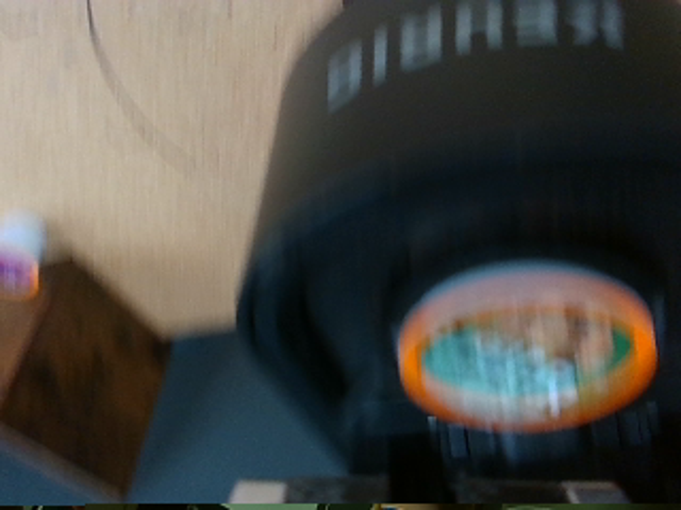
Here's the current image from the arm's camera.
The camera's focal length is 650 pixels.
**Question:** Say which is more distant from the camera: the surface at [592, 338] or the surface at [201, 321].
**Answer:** the surface at [201, 321]

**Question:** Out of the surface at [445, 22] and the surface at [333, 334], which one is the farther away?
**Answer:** the surface at [333, 334]

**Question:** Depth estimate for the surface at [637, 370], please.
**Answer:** about 0.137 metres

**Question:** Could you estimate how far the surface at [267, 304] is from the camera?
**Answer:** about 0.128 metres

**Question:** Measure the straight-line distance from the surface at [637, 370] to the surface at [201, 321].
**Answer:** about 0.527 metres

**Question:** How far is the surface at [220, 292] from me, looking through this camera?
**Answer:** about 0.581 metres

